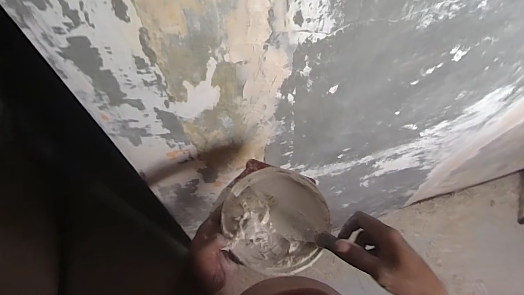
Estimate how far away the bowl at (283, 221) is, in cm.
53.5
